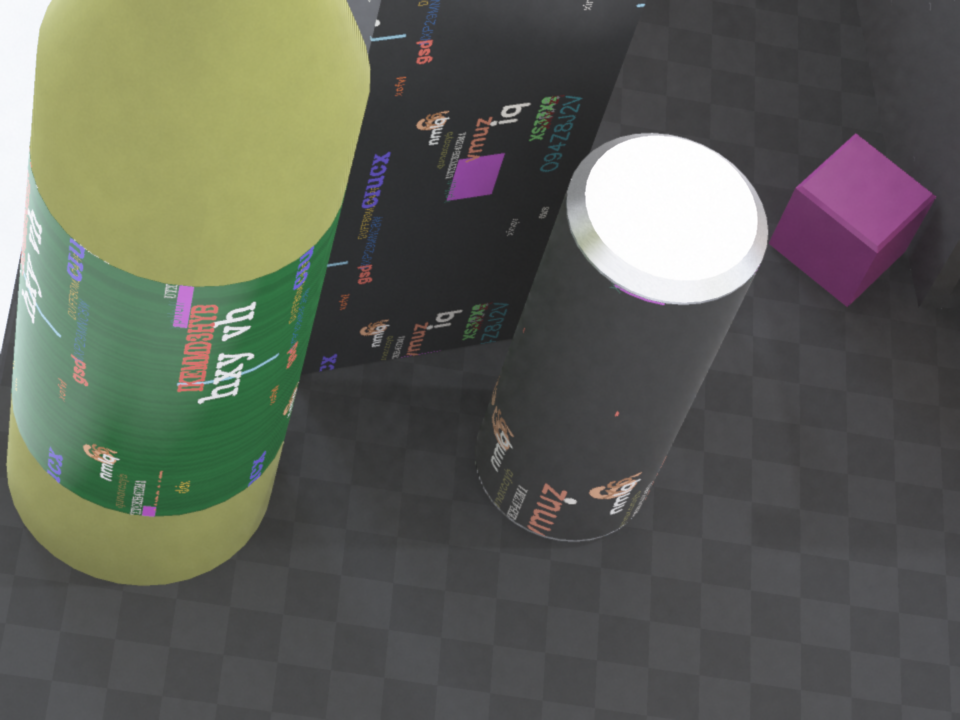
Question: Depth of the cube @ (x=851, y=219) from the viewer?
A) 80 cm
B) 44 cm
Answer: A

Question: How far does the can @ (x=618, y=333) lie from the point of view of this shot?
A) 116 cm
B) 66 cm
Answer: B

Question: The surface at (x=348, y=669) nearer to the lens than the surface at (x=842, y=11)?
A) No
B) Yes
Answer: B

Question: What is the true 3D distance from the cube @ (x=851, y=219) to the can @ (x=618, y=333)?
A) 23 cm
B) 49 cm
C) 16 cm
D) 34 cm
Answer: C

